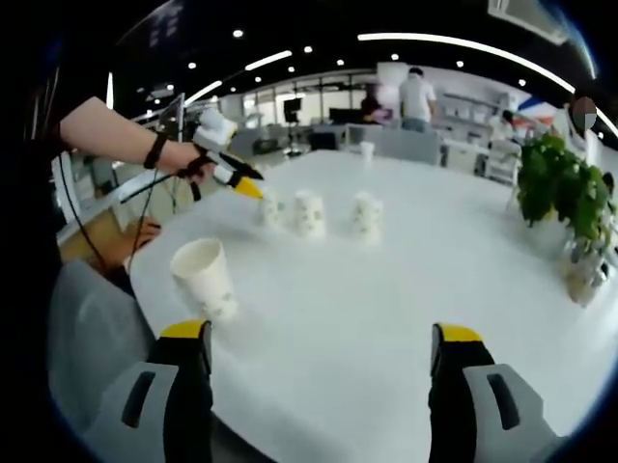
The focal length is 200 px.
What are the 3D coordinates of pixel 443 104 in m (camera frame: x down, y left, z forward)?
(-2.965, -2.811, 3.320)

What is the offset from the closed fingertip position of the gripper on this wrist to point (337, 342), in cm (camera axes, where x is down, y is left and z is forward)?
(7.0, -0.9, 8.7)

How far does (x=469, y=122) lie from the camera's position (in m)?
3.148

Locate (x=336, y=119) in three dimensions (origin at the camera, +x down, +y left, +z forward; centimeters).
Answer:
(-296.0, -42.7, 462.9)

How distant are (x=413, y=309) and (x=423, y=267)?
92mm

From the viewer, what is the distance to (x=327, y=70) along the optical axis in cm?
422.8

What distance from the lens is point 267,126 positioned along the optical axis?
4839mm

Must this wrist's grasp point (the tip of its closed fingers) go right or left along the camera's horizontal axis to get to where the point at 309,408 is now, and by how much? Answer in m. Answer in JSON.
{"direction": "left", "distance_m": 0.021}

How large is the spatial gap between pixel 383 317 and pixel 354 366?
0.077 m

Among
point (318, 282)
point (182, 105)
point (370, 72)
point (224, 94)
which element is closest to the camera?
point (318, 282)

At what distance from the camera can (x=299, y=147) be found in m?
5.038

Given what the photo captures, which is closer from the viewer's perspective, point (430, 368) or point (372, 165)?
point (430, 368)

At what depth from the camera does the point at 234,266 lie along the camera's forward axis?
0.342m

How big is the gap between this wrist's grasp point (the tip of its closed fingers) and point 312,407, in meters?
0.118

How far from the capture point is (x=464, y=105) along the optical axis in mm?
3018

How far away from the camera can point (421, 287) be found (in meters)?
0.275

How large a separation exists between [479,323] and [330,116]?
5493 mm

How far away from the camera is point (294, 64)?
4.065 m

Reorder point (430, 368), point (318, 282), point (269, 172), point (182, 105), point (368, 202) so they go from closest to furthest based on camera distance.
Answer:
point (430, 368), point (318, 282), point (368, 202), point (182, 105), point (269, 172)

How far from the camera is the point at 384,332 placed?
0.727ft

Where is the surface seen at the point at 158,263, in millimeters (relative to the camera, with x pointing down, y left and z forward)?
(65, 361, 354)

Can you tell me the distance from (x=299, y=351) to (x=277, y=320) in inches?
2.13

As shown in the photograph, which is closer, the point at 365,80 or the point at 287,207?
the point at 287,207

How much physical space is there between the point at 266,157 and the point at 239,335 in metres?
5.184

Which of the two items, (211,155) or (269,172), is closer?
(211,155)

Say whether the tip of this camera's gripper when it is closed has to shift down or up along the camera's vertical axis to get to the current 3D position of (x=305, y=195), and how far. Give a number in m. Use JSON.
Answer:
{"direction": "up", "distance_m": 0.132}

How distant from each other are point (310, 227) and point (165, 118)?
0.762 m
